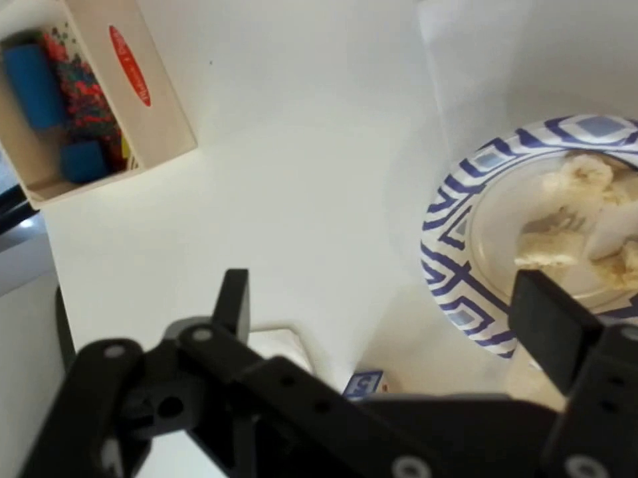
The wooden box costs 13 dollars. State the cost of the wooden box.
The wooden box costs 13 dollars.
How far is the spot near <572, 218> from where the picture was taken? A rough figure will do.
The depth is 29 cm.
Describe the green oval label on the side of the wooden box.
The oval label on the wooden box is red, not green.
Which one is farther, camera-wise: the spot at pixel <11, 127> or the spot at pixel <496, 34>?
Probably the spot at pixel <11, 127>.
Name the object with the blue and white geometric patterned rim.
A plate with food on it
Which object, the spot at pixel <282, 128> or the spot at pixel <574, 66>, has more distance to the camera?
The spot at pixel <282, 128>, I'd say.
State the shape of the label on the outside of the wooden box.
The label is an elongated oval.
